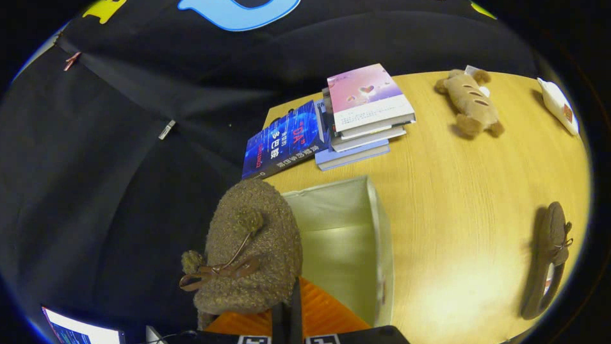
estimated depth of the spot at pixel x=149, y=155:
754 millimetres.
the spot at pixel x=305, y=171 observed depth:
504 millimetres.
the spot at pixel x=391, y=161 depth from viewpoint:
414 millimetres.
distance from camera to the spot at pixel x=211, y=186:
974 millimetres.
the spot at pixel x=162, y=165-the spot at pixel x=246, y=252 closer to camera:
The spot at pixel x=246, y=252.
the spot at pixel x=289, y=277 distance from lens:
114 millimetres.
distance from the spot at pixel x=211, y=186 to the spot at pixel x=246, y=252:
960 millimetres.
